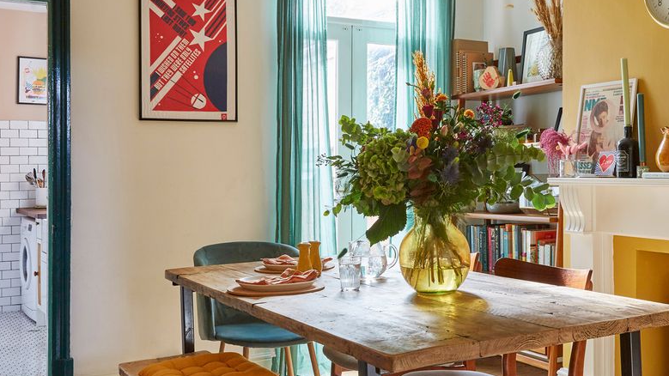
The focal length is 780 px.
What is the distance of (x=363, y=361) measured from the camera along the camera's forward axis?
5.89ft

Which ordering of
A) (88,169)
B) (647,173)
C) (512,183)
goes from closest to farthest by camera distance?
(512,183) < (647,173) < (88,169)

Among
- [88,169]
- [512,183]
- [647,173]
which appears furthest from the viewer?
[88,169]

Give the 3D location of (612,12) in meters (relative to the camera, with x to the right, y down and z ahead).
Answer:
(1.32, -0.83, 3.68)

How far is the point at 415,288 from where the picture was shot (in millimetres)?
2472

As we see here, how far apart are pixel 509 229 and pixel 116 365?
2.31 m

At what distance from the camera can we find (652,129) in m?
3.49

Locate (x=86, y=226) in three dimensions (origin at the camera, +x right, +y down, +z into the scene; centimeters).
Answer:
(-131, 20, 422)

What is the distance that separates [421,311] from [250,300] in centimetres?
55

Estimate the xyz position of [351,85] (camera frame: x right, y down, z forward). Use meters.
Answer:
(0.11, -0.65, 4.99)

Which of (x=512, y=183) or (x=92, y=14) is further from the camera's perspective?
(x=92, y=14)

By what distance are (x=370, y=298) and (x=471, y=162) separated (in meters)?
0.52

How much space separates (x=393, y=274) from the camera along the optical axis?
2947 mm

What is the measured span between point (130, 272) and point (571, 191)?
7.79 feet

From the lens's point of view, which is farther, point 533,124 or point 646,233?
point 533,124

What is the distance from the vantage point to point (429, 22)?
16.6 ft

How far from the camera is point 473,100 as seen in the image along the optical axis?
5.14 metres

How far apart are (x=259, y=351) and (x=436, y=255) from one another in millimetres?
2495

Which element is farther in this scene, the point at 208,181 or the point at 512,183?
the point at 208,181

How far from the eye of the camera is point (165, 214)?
4406 millimetres

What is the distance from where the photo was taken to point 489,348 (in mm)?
1794

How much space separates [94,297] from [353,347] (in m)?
2.79

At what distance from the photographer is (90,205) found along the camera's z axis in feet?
13.9
